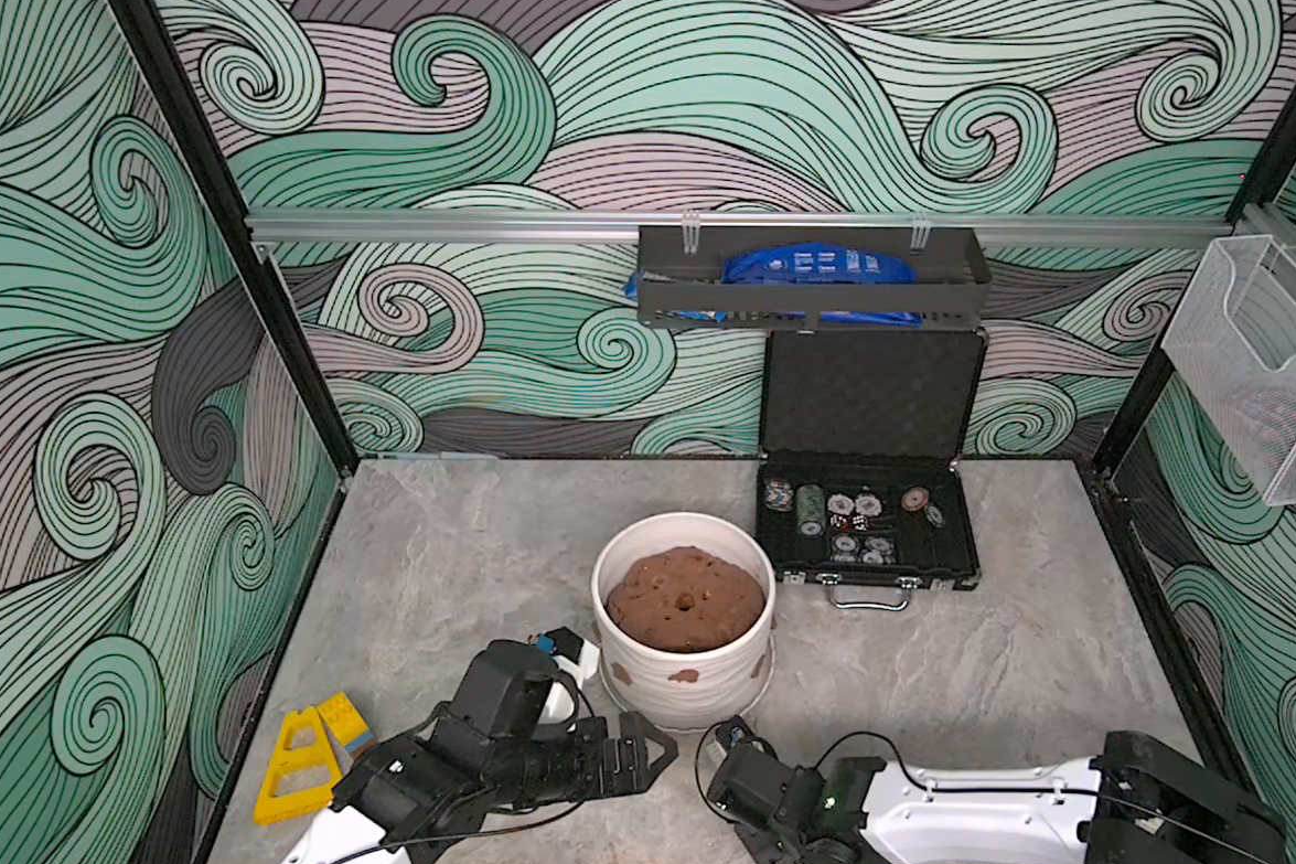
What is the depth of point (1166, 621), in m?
1.104
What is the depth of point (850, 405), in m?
1.144
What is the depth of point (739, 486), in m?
1.205
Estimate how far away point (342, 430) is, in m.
1.221
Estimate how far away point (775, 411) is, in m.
1.161
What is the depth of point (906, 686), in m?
0.990
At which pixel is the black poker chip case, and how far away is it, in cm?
(860, 487), 118.5 cm
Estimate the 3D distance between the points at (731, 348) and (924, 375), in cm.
27.1
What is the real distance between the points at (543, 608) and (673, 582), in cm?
21.4
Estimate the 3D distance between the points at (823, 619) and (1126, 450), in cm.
57.5
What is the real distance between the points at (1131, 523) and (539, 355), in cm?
91.9
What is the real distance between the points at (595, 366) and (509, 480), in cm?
21.8
